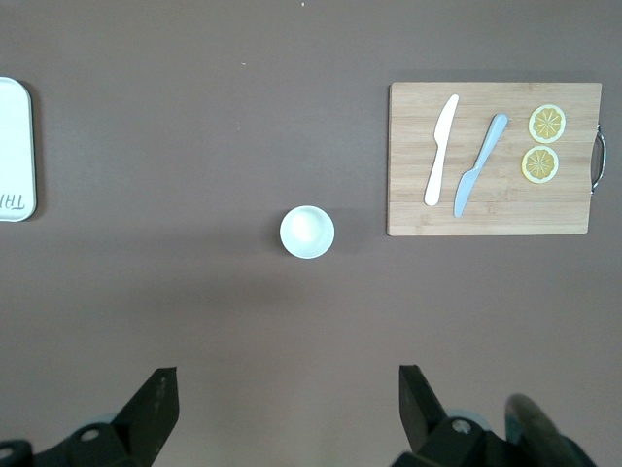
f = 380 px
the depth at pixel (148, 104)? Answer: 23.1 in or so.
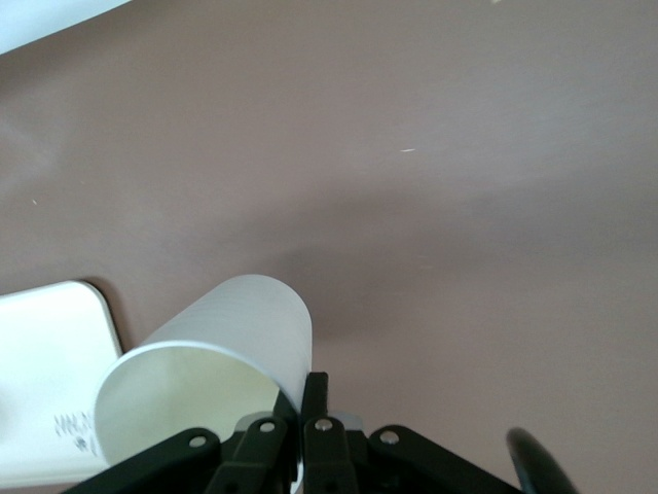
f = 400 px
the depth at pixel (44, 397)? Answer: 17.7 in or so.
